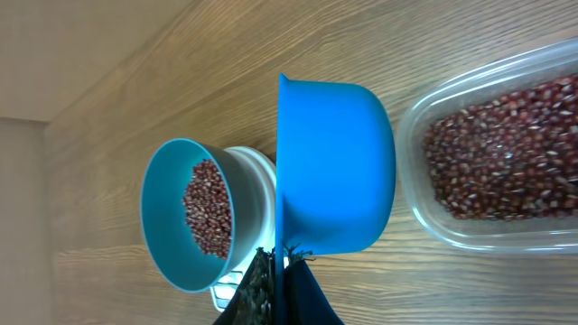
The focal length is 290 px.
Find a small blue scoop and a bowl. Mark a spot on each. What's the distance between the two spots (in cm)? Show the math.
Small blue scoop: at (336, 152), depth ≈ 9.8 cm
Bowl: at (193, 270), depth ≈ 35.4 cm
Offset in the image plane ≈ 18.7 cm
Depth offset = 35.4 − 9.8 = 25.6 cm
Straight-line distance = √(offset in the image plane² + depth offset²) = √(18.7² + 25.6²) = 31.7 cm
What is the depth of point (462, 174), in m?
0.228
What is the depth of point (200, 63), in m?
0.467
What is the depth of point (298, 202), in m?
0.095
